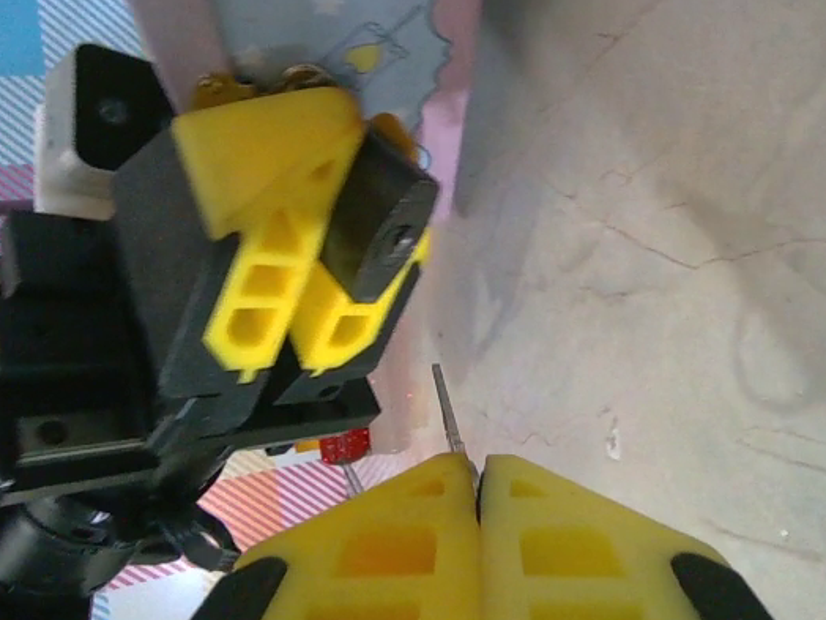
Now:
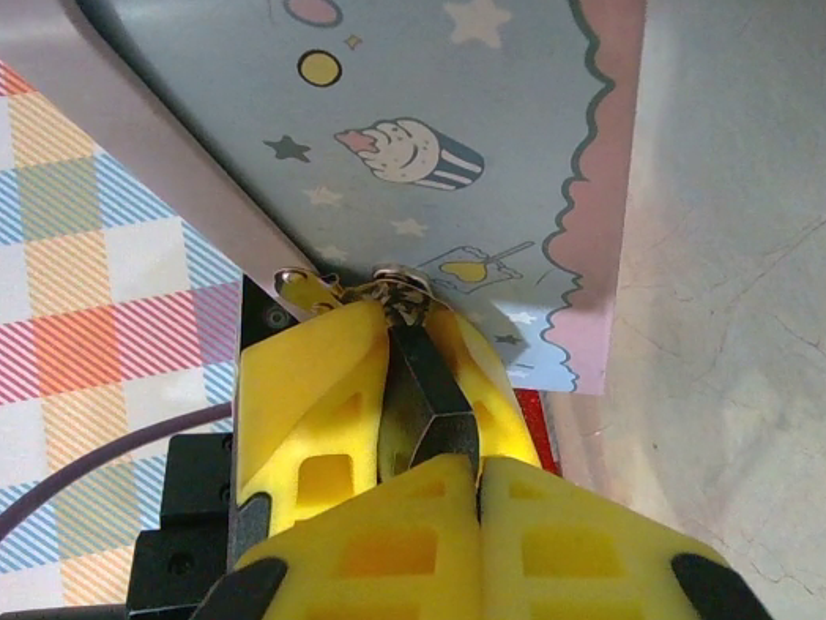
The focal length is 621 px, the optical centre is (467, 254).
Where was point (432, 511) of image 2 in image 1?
on the gripper
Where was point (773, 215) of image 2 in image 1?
[550, 68]
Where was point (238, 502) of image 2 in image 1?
moved
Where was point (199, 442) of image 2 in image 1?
moved
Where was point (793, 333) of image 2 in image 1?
[556, 189]
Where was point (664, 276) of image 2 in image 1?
[458, 154]
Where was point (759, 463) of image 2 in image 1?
[519, 329]
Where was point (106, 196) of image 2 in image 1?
out of view
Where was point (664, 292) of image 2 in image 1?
[457, 171]
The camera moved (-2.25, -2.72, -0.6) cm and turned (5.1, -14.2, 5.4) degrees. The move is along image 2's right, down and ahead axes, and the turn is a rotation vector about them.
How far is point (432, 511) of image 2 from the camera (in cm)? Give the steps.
Same point in image 1: it moves with the camera, so can't triangulate
Depth by eye ~ 7.3 cm
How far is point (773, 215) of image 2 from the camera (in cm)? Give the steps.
Same point in image 1: (550, 68)
Lens distortion: small
Without the rotation = (550, 68) rotated by (-5.1, 14.2, -5.4) degrees = (695, 103)
Disparity in y = 103 - 215 = -112 px
Pixels from centre = 103 - 254 = -151 px
Depth = (focal length * move down - pixels from centre * move ahead) / disparity = (621 * (-2.72) - (-151) * (-0.6)) / (-112) = (-1689.12 - 90.6) / (-112) = -1779.72 / (-112) = 15.9 cm
